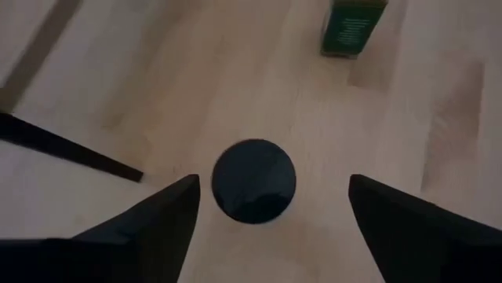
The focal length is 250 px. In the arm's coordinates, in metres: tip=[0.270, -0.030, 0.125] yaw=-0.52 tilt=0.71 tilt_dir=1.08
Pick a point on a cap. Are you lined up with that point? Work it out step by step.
Cap: pixel (254, 181)
Going straight down, the gripper lands at: (274, 195)
Error right in the image ≈ -0.009 m
Error up in the image ≈ 0.006 m
Image right, in the arm's axes = (cos(yaw), sin(yaw)) = (cos(-0.52), sin(-0.52)) = (0.868, -0.497)
Image up, in the arm's axes = (-sin(yaw), cos(yaw)) = (0.497, 0.868)
Move = error right * image right + error up * image up = -0.009 * (0.868, -0.497) + 0.006 * (0.497, 0.868) = (-0.005, 0.010) m
Target = tip + move = (0.270, -0.030) + (-0.005, 0.010) = (0.265, -0.020) m
Length of the move = sqrt((-0.005)^2 + 0.010^2) = 0.011 m
Lined up (within 0.02 m)? 0.011 < 0.02, so yes
